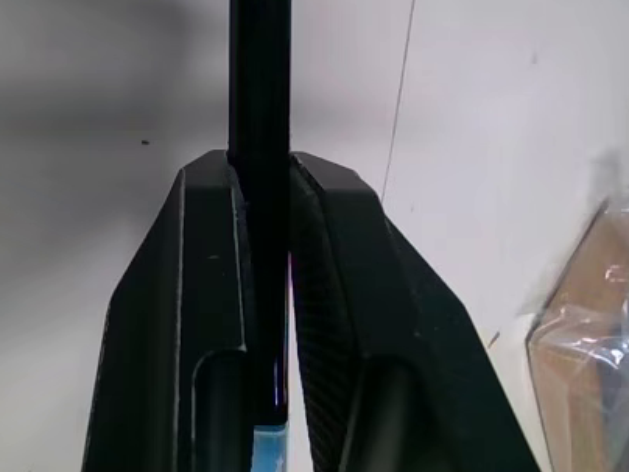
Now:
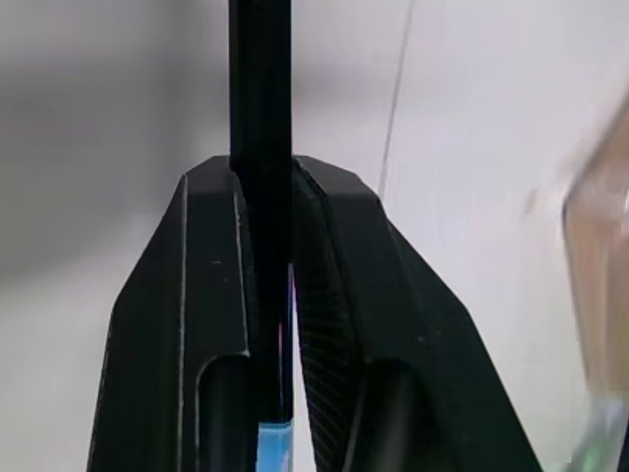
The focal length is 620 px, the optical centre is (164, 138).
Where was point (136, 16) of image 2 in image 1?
hidden
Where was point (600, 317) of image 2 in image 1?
[566, 445]
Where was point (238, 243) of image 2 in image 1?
on the gripper
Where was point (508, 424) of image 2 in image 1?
on the gripper
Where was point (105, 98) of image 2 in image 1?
hidden
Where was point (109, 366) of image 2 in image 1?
on the gripper
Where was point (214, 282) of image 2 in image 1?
on the gripper
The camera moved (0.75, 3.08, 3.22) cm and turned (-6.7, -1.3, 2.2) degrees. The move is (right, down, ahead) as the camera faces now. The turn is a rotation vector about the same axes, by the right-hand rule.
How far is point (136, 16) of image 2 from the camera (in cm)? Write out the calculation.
Match in image 1: hidden, so can't triangulate
Depth by eye ~ 12.4 cm
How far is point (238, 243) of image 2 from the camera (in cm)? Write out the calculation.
Match in image 1: it moves with the camera, so can't triangulate
Depth by eye ~ 7.2 cm
